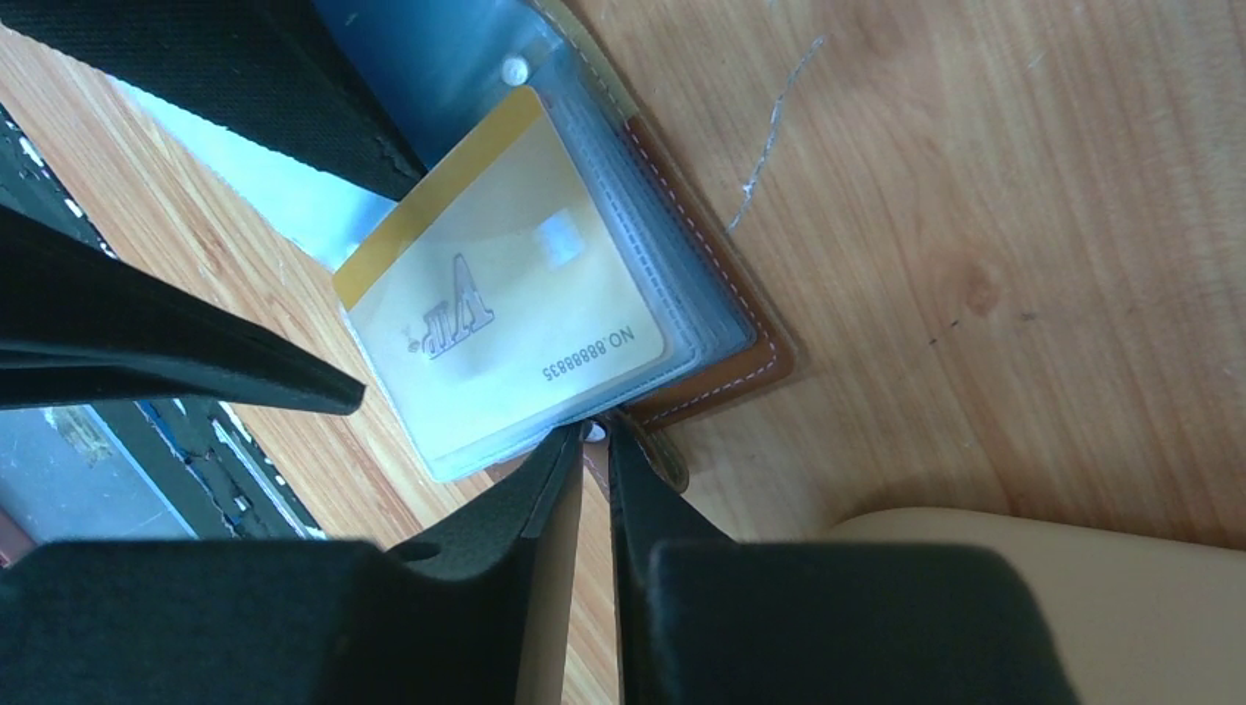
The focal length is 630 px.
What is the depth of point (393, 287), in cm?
14.6
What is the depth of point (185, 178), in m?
0.19
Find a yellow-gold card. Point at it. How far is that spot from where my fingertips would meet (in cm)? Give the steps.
Where the fingertips would meet: pixel (592, 432), depth ≈ 14.9 cm
Yellow-gold card: pixel (500, 315), depth ≈ 13.0 cm
Ahead = object depth - fingertip depth = 13.0 - 14.9 = -1.9 cm
Right of the fingertips ≈ -1.8 cm
Down from the fingertips ≈ -2.7 cm
Distance = √(ahead² + right² + down²) = √((-1.9)² + (-1.8)² + (-2.7)²) = 3.8 cm
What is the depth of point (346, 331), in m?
0.19
